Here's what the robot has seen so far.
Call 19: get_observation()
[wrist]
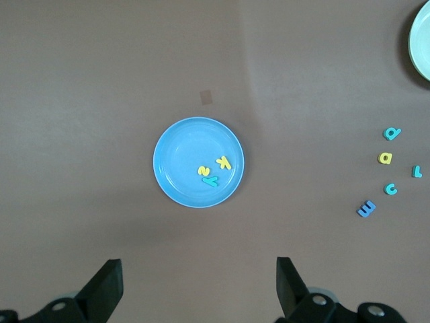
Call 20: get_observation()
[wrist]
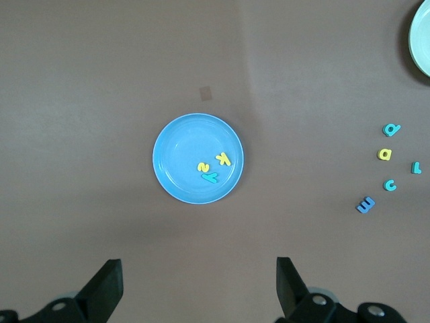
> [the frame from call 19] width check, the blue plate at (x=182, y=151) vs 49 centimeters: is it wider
no
